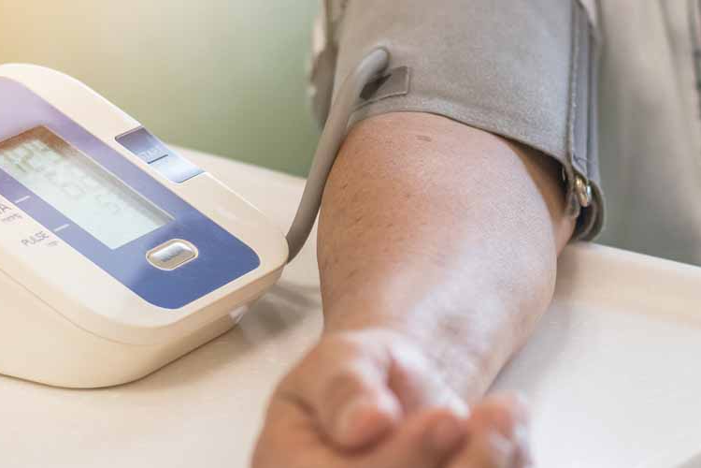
Q1. Find the distance between the white plastic monitor casing and the camera. [inches] Leave out the unit.
A1. 22.1

Q2. I'd like the distance from the camera to the surface at (473,164). [inches] Leave out the unit.
A2. 24.1

Q3. Please give distance of the surface at (473,164) from the surface at (224,278). [inches] Leave out the unit.
A3. 3.9

Q4. Please estimate how far the lcd display screen @ (76,187) lies from the white plastic monitor casing @ (18,279). [inches] Leave out the unit.
A4. 2.1

Q5. Estimate depth: the lcd display screen. [inches] Leave out the unit.
A5. 23.7

